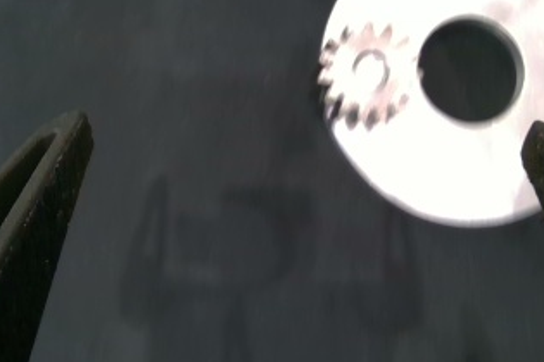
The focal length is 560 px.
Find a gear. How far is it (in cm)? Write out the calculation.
Location: (370, 62)
Edge pixels: (318, 76), (417, 76)
Apparent span = 417 - 318 = 99 px
Actual span: about 4.2 cm
Distance = focal length * actual span / apparent span = 560 * 4.2 / 99 = 23.8 cm
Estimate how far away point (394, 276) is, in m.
0.256
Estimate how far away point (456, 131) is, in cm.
25.9
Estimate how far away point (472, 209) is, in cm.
25.7
